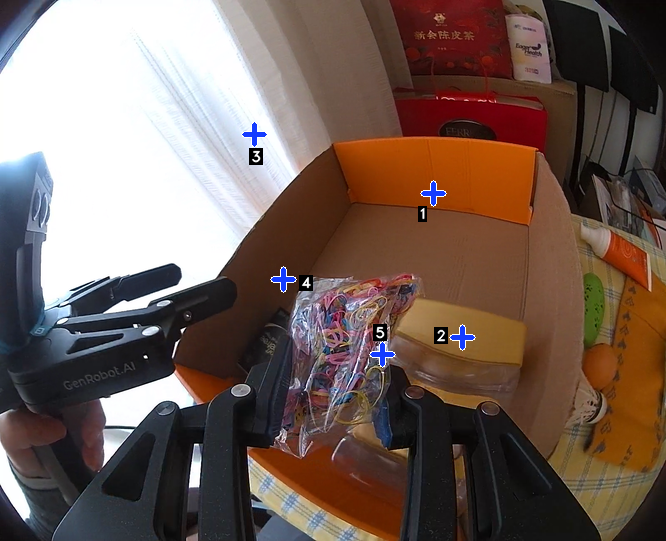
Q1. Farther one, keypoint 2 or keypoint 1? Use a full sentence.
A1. In terms of distance to the camera, between keypoint 2 and keypoint 1 the larger belongs to keypoint 1.

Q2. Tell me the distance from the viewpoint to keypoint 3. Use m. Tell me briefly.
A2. Along the camera's viewing axis, keypoint 3 is 0.239 meters out.

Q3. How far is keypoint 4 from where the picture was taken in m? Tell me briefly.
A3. The range from the camera to keypoint 4 is 0.269 meters.

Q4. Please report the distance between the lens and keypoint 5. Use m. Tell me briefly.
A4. In camera coordinates, keypoint 5 has a depth of 0.096 meters.

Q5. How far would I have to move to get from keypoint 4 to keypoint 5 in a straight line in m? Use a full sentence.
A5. The vector from keypoint 4 to keypoint 5 has a length of 0.187 meters.

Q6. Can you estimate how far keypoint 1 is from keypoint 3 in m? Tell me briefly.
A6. The 3D distance between keypoint 3 and keypoint 1 comes to 0.208 meters.

